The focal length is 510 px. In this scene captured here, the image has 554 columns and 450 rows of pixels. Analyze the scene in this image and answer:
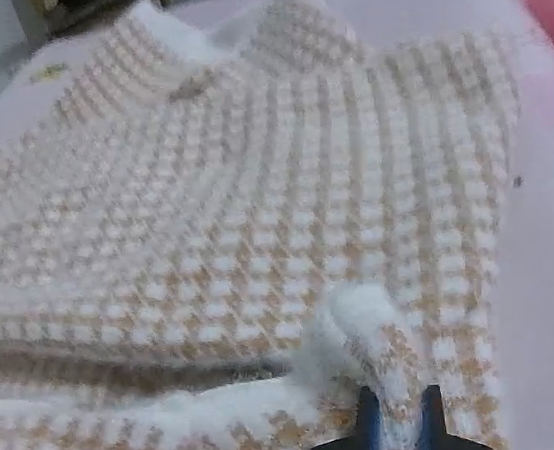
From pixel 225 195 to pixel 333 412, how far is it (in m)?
0.11

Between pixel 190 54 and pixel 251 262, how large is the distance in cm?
22.4

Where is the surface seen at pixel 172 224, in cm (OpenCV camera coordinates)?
(-4.5, -0.1, 21.4)

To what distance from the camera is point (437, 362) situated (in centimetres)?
13.4

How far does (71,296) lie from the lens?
0.20 meters

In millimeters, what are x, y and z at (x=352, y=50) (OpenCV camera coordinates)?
(40, -101, 282)

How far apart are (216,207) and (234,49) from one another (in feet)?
0.60

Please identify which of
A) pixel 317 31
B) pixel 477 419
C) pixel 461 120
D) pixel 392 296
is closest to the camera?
pixel 477 419

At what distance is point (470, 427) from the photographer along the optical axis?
119 mm

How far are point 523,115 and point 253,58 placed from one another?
180mm

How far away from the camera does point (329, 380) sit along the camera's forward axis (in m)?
0.13

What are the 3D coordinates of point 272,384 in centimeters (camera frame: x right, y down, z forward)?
(-0.3, 4.7, 14.6)

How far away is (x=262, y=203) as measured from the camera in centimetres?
20.3

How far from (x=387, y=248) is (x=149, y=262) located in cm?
9.3

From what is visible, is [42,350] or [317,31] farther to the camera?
[317,31]

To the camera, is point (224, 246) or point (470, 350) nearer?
point (470, 350)

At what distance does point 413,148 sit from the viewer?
20.2cm

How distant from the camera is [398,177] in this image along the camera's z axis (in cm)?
19.3

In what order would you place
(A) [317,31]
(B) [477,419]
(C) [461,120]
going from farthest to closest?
(A) [317,31]
(C) [461,120]
(B) [477,419]

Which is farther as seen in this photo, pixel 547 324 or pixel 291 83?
pixel 291 83

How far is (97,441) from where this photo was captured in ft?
0.49

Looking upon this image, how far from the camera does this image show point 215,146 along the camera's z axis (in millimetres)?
249

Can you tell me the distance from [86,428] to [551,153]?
21.9cm
